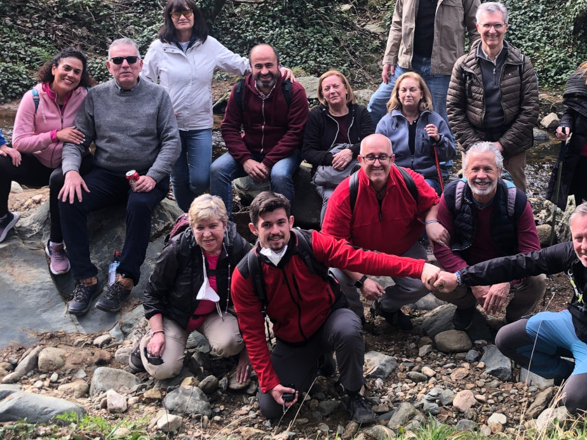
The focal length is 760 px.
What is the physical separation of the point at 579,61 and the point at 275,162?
810 cm

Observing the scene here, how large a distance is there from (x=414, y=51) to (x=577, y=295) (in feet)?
10.4

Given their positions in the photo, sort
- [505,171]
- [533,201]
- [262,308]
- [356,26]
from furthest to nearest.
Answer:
[356,26] → [533,201] → [505,171] → [262,308]

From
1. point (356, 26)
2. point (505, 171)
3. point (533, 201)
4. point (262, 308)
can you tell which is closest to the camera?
point (262, 308)

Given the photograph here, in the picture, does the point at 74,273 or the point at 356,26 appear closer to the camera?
the point at 74,273

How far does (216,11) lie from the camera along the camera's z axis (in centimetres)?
1380

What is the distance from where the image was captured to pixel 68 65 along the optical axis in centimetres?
595

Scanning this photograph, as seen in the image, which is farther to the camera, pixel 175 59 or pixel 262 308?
pixel 175 59

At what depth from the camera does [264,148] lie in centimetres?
666

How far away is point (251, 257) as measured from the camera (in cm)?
455

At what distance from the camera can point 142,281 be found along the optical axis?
20.2 ft

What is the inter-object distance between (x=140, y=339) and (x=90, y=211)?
1.11 metres

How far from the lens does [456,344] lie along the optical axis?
542 centimetres

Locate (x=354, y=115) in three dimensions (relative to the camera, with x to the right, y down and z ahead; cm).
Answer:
(52, -89, 640)

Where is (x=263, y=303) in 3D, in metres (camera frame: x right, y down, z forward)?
(-0.16, 0.49, 4.64)

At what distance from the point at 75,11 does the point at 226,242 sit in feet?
33.9

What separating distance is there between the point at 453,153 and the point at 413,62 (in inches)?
48.8

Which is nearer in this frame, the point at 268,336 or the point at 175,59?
the point at 268,336

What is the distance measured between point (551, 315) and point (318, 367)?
4.93 ft

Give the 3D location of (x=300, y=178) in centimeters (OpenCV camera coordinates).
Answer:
(8, -39, 700)

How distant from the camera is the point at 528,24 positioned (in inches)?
521

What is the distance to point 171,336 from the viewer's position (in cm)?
513

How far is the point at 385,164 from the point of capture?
4.99m
